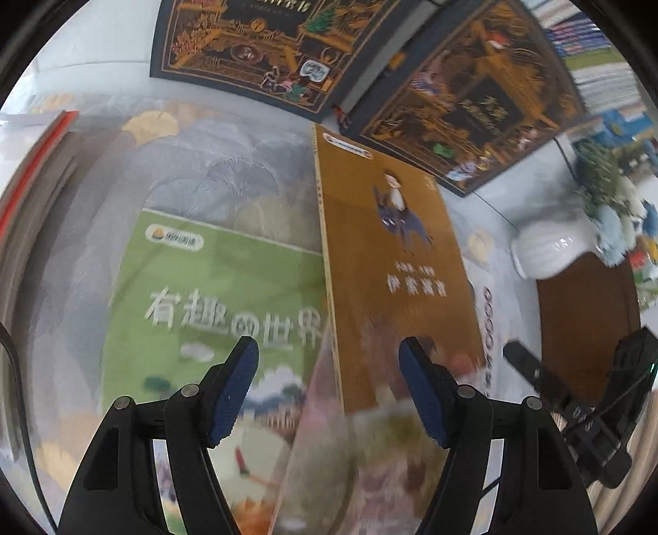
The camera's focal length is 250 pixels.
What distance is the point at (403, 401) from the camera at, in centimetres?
15.3

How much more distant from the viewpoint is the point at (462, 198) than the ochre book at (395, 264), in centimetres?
13.2

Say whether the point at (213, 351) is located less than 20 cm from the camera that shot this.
Yes

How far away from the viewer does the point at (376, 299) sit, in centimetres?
16.3

